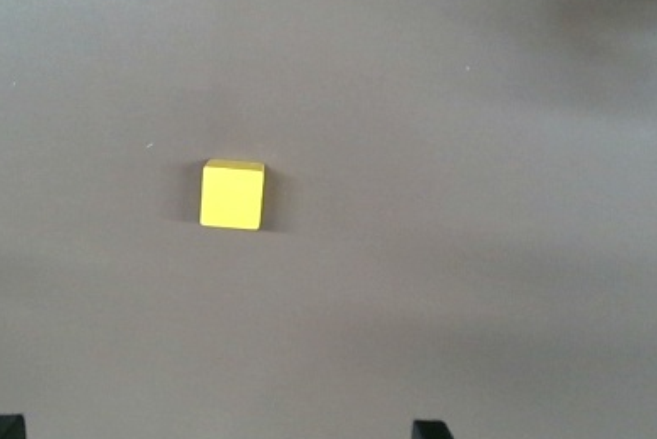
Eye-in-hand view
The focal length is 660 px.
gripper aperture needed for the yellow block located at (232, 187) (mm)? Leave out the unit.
49
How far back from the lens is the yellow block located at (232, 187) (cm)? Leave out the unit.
54.3
